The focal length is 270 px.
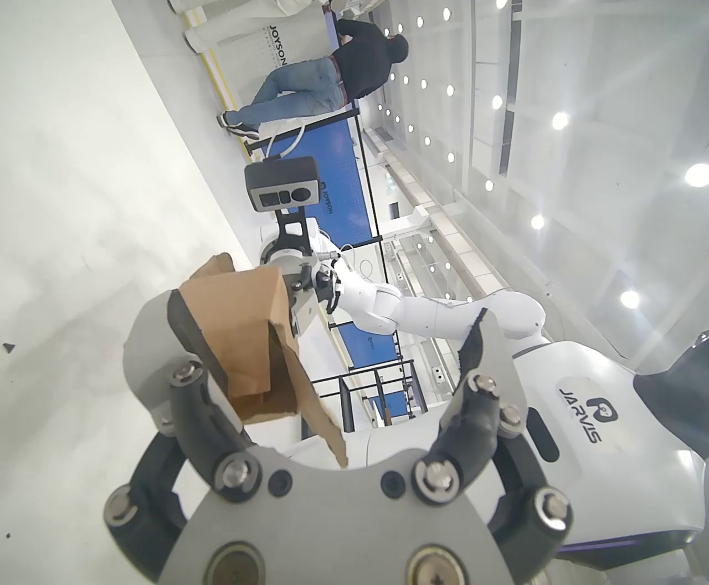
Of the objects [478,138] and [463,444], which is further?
[478,138]

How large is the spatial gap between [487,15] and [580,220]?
2887 millimetres

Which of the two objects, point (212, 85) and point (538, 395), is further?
point (212, 85)

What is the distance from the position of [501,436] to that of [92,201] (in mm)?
398

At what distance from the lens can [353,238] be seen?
3.448 m

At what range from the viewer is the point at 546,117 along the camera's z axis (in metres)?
2.956

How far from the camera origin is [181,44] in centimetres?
186.1

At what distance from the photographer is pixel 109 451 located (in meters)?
0.228

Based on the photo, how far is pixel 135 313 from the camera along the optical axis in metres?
0.300

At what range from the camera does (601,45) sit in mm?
2111

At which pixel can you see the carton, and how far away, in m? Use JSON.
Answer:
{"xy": [243, 315], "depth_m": 0.150}

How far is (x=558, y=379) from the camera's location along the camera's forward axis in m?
0.351

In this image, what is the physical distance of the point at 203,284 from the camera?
0.642 feet

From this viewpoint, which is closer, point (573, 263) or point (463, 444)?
point (463, 444)

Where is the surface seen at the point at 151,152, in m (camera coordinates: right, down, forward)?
(-0.283, -0.220, 0.384)

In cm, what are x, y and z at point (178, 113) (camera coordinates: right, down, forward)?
(-104.4, -119.7, 165.0)

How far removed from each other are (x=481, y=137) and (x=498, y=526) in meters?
5.247

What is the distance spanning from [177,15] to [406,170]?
17.270 feet
